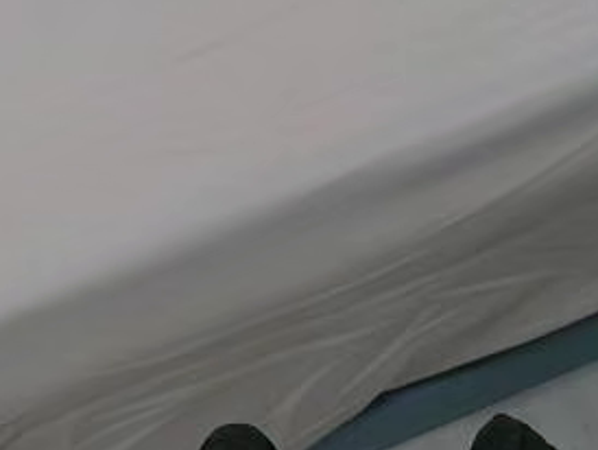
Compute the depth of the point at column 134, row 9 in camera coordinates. 34.9 cm.
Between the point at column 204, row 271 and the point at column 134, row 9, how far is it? 10.5 cm.
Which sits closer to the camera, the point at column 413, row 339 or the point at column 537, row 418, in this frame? The point at column 413, row 339.
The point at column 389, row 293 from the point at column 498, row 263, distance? 5.3 cm.
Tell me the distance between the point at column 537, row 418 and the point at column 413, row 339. 33.1 cm.
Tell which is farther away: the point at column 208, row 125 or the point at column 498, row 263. The point at column 498, row 263.
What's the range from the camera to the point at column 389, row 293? 37.0 cm.
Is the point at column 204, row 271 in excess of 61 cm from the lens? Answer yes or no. No.
